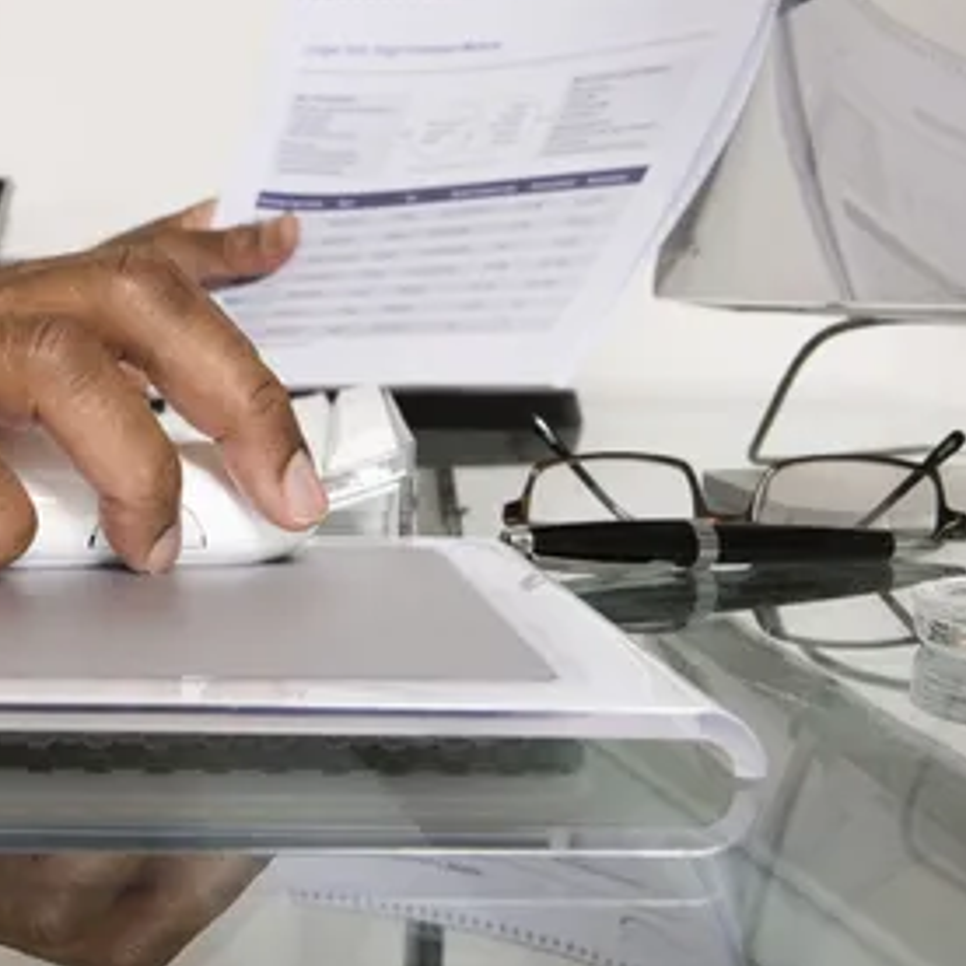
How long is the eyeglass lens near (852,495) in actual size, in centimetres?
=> 5.7 cm.
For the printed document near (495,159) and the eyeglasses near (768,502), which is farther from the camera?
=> The printed document.
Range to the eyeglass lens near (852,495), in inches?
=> 37.2 in.
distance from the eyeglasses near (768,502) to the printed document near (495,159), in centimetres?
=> 21.8 cm.
